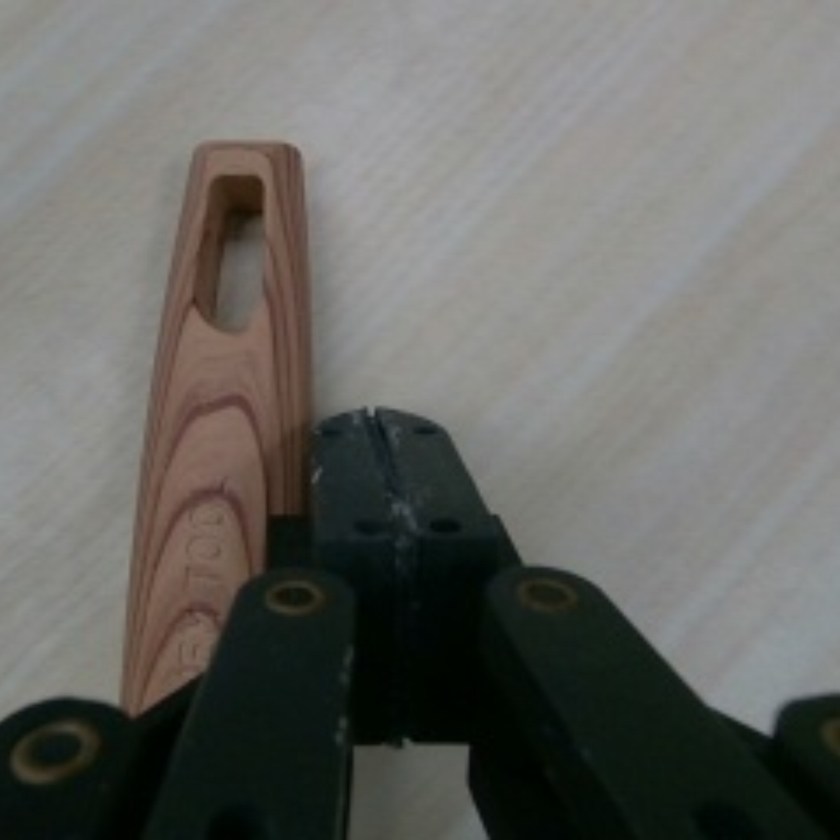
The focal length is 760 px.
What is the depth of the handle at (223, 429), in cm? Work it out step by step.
Actual span ≈ 1.9 cm
Edge pixels: (149, 422), (306, 438)
Span in the image = √((306 - 149)² + (438 - 422)²) = 158 px
Depth = focal length × actual span / span in the image = 760 × 1.9 / 158 = 9.1 cm
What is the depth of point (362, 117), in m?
0.12
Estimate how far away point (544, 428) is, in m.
0.12
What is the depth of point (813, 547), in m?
0.11
